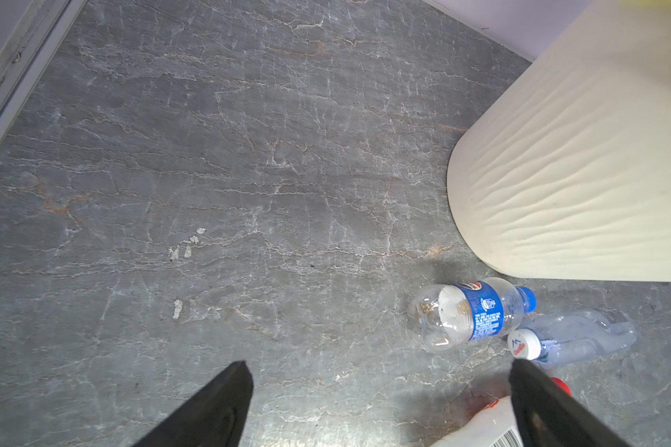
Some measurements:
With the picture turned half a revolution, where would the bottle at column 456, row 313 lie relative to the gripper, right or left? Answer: left
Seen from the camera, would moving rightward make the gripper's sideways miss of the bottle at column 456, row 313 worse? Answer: no
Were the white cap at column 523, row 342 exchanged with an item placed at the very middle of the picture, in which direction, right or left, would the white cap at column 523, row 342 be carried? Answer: left
